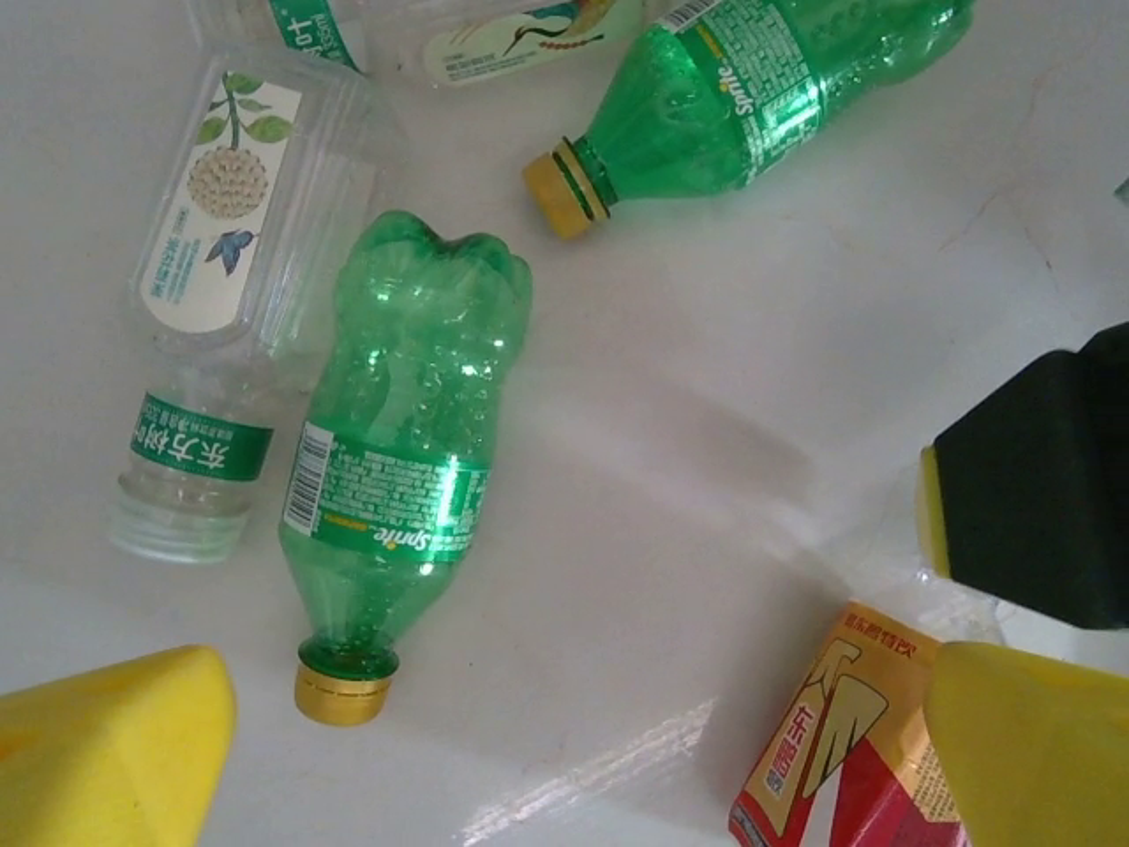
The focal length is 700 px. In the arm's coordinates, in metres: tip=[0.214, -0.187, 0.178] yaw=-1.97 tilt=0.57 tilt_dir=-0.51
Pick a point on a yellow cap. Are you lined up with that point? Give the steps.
Yellow cap: pixel (330, 701)
Going straight down, the gripper lands at: (546, 570)
Error right in the picture: about -0.068 m
Error up in the picture: about -0.036 m
Picture right, in the arm's axes = (cos(yaw), sin(yaw)) = (cos(-1.97), sin(-1.97)) = (-0.389, -0.921)
Picture up, in the arm's axes = (-sin(yaw), cos(yaw)) = (0.921, -0.389)
Move = error right * picture right + error up * picture up = -0.068 * (-0.389, -0.921) + (-0.036) * (0.921, -0.389) = (-0.007, 0.077) m
Target = tip + move = (0.214, -0.187) + (-0.007, 0.077) = (0.207, -0.110) m
Length of the move = sqrt((-0.007)^2 + 0.077^2) = 0.077 m
Lined up (within 0.02 m)? 0.077 >= 0.02, so no
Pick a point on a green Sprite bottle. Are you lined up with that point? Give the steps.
Green Sprite bottle: pixel (390, 475)
Going straight down, the gripper lands at: (546, 570)
Error right in the picture: about -0.045 m
Error up in the picture: about 0.033 m
Picture right, in the arm's axes = (cos(yaw), sin(yaw)) = (cos(-1.97), sin(-1.97)) = (-0.389, -0.921)
Picture up, in the arm's axes = (-sin(yaw), cos(yaw)) = (0.921, -0.389)
Move = error right * picture right + error up * picture up = -0.045 * (-0.389, -0.921) + 0.033 * (0.921, -0.389) = (0.048, 0.029) m
Target = tip + move = (0.214, -0.187) + (0.048, 0.029) = (0.262, -0.158) m
Length of the move = sqrt(0.048^2 + 0.029^2) = 0.056 m
Lined up (within 0.02 m)? 0.056 >= 0.02, so no
